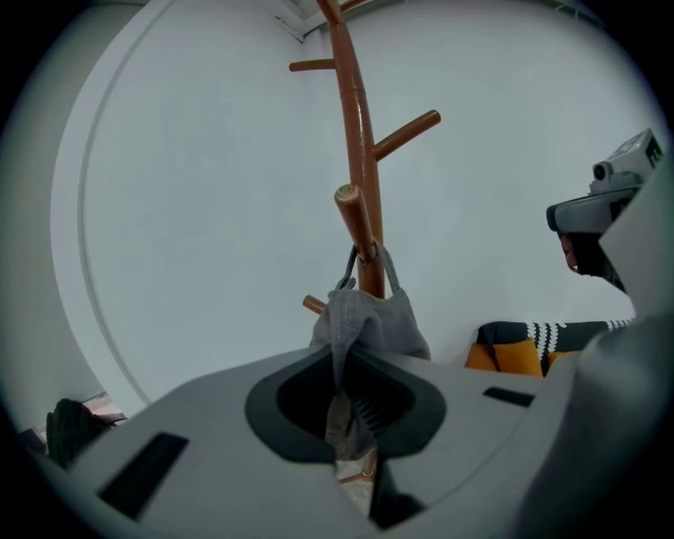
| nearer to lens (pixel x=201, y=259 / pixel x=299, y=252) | pixel x=201, y=259 |
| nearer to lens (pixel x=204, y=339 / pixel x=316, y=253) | pixel x=204, y=339 |
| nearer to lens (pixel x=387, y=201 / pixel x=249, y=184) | pixel x=249, y=184 |
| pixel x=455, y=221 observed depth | 48.4 cm |
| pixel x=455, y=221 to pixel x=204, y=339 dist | 94.1 cm |
